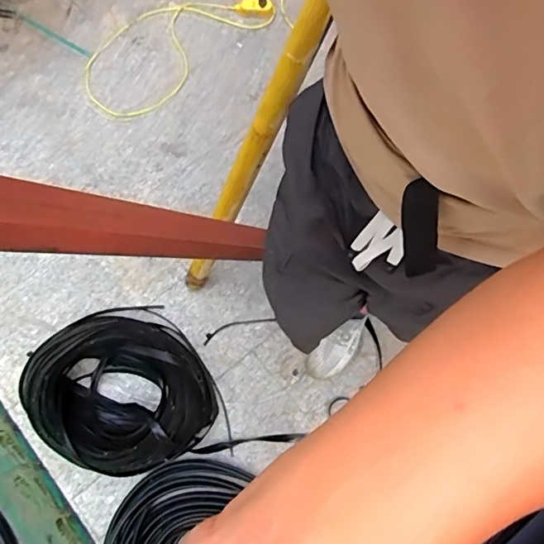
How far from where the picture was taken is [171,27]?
1679 mm

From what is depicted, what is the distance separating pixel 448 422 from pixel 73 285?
1373mm

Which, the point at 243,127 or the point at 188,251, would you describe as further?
the point at 243,127

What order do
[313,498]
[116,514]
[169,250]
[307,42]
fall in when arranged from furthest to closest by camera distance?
[116,514] → [307,42] → [169,250] → [313,498]

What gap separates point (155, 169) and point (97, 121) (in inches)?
10.33

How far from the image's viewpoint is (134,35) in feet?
5.44

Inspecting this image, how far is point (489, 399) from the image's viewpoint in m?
0.19

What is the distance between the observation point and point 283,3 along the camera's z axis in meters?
1.69

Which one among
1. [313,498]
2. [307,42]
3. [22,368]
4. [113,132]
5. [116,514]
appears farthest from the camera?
[113,132]

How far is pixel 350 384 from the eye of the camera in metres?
1.30

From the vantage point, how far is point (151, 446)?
1138 millimetres

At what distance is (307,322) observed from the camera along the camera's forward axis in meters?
0.79

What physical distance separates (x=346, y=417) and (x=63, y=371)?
1.21m

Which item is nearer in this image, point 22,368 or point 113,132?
point 22,368

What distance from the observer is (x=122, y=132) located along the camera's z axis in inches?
60.83

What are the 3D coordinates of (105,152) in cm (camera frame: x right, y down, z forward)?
(-52.5, -37.6, 152.0)

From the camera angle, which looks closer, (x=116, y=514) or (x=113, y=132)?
(x=116, y=514)

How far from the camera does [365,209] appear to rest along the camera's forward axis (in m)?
0.56

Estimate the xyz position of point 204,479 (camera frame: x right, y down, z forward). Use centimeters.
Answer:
(-17.2, 53.0, 123.0)

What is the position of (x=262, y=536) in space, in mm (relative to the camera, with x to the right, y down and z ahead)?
(-4, 99, 181)

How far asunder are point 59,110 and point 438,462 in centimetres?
169.8

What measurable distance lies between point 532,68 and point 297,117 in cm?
41.3

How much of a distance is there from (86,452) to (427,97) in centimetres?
116.4
